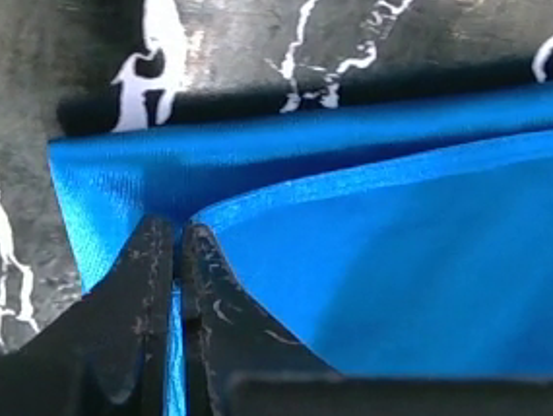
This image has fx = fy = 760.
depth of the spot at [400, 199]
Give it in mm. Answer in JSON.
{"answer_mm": 183}
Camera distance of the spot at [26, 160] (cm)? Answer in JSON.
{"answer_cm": 16.2}
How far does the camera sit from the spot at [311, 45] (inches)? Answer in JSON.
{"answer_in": 6.4}
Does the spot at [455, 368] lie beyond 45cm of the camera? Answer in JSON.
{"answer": false}
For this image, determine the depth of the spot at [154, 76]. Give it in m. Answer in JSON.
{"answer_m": 0.157}
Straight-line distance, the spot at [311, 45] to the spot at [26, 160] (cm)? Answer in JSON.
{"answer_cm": 6.7}
